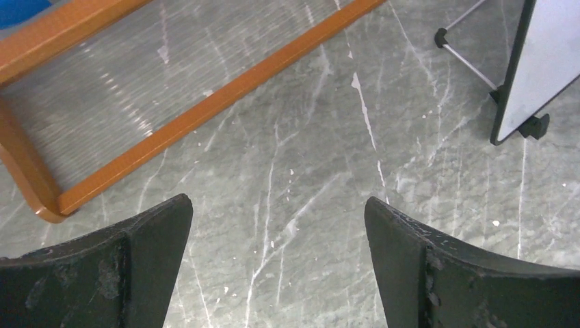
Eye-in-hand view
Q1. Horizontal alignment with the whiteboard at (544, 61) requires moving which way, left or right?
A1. Right.

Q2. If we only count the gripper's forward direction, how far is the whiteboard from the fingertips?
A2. 16.2 cm.

